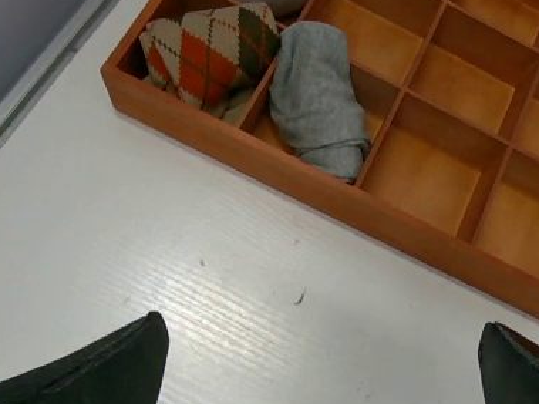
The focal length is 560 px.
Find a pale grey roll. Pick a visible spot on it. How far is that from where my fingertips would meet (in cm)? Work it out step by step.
Where the fingertips would meet: at (322, 333), depth ≈ 14.9 cm
Pale grey roll: at (316, 113), depth ≈ 35.8 cm
Ahead = object depth - fingertip depth = 35.8 - 14.9 = 20.9 cm
Right of the fingertips ≈ -1.2 cm
Down from the fingertips ≈ -11.7 cm
Straight-line distance = sqrt(ahead^2 + right^2 + down^2) = sqrt(20.9^2 + (-1.2)^2 + (-11.7)^2) = 24.0 cm
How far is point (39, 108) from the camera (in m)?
0.374
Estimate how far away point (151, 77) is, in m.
0.353
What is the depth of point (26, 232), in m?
0.353
